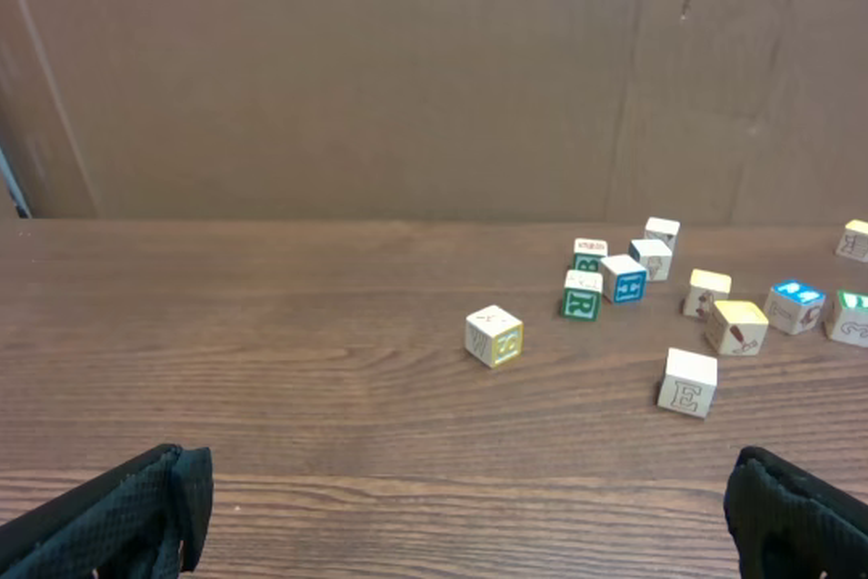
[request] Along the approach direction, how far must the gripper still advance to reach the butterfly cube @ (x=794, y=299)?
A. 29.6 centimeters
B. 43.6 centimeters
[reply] A.
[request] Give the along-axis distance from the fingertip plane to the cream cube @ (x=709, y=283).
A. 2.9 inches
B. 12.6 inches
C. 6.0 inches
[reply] B.
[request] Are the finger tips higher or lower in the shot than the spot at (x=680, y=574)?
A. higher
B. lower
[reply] A.
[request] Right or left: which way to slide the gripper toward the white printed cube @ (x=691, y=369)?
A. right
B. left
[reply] A.
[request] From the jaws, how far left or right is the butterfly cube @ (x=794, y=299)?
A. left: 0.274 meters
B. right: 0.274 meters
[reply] B.
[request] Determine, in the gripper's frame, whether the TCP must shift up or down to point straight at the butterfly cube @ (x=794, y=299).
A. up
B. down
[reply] B.
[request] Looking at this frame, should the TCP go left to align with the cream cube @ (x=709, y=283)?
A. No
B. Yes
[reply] A.
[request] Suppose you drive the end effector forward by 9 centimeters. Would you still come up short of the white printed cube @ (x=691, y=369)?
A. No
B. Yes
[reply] B.
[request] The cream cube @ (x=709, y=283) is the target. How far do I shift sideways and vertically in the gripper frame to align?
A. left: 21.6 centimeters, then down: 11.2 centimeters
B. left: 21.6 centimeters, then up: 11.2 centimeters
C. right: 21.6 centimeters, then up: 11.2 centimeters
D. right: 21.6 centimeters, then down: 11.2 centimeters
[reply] D.
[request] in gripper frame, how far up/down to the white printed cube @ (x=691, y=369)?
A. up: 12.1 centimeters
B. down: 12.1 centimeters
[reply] B.
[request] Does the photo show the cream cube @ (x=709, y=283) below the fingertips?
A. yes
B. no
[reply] B.
